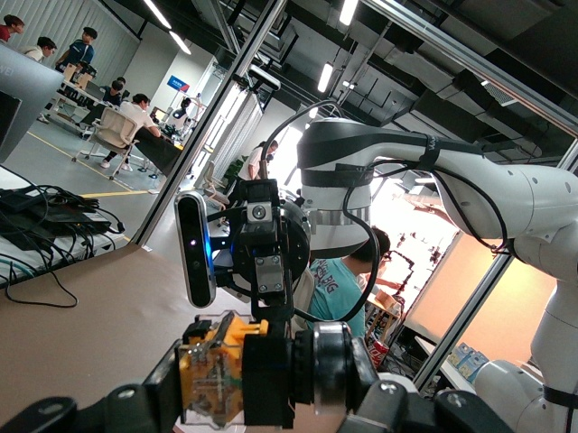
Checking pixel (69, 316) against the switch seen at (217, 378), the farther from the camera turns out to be pixel (69, 316).
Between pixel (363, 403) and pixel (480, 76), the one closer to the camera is pixel (363, 403).
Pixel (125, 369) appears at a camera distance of 26.7 inches.
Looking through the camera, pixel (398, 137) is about 17.4 inches away.
